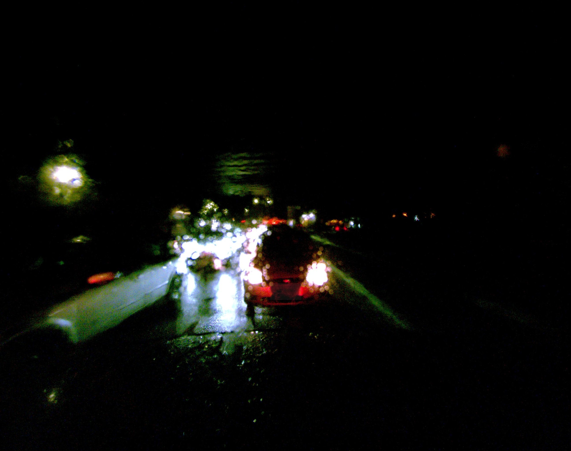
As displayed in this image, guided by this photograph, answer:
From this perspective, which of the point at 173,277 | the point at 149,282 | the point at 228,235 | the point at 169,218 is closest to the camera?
the point at 149,282

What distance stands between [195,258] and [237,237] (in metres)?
3.46

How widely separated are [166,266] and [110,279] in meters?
1.61

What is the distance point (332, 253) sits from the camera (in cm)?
1007

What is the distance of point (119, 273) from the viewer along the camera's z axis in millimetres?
2922

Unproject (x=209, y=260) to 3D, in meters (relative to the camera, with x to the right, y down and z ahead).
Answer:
(-3.14, 1.33, 8.13)

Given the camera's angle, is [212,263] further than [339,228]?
No

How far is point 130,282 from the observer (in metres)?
3.05

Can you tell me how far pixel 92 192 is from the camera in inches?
494

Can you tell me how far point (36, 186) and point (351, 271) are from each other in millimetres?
14864

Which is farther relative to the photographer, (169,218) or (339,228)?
(339,228)

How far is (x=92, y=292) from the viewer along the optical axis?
2389 millimetres

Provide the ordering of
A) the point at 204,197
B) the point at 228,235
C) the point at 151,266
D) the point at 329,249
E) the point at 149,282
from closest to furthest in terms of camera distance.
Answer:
the point at 149,282, the point at 151,266, the point at 228,235, the point at 329,249, the point at 204,197

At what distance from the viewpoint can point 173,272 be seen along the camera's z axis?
4.22 m

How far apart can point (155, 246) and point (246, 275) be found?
205cm

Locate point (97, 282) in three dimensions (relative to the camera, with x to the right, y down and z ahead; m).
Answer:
(-2.56, 0.74, 2.71)

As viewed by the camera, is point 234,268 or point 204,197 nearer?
point 234,268

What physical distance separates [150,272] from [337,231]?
2499cm

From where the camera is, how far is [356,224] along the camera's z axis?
198 ft

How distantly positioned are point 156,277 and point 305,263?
112 inches

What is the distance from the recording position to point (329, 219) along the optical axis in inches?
2848

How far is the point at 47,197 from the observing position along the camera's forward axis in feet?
33.0

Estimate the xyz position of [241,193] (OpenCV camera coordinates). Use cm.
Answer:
(-487, -366, 2176)
